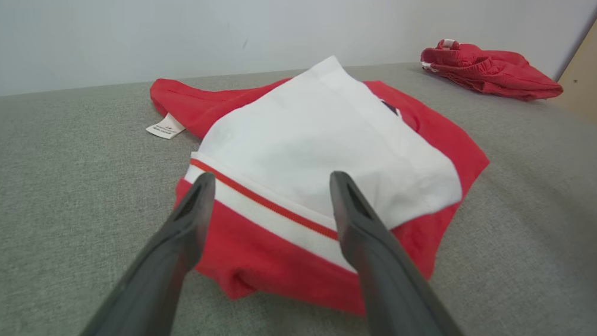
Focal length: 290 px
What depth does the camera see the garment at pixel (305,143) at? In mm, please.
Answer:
148 millimeters
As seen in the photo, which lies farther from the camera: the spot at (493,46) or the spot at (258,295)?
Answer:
the spot at (493,46)
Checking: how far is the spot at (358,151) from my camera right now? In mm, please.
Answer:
144 millimeters
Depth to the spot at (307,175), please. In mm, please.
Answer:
141 millimeters
